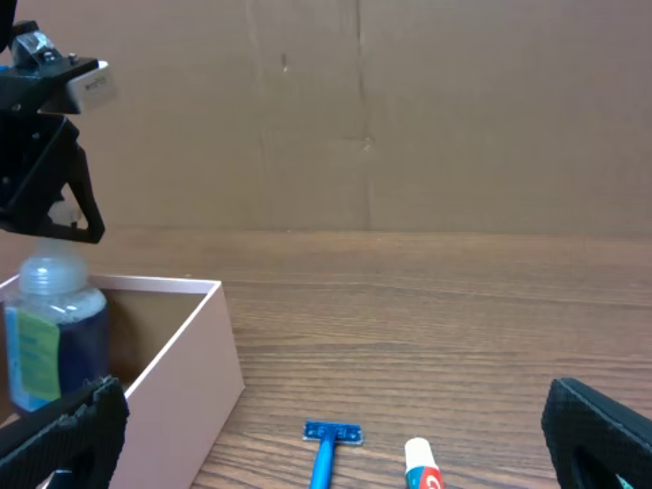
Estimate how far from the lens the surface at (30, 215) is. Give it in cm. 25.8cm
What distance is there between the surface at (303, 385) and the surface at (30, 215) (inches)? 9.2in
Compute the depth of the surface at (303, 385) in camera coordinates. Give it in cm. 37.1cm
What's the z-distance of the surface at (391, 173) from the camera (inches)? 24.0in
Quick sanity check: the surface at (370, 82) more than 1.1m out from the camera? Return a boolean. false
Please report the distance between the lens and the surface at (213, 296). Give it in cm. 31.6cm
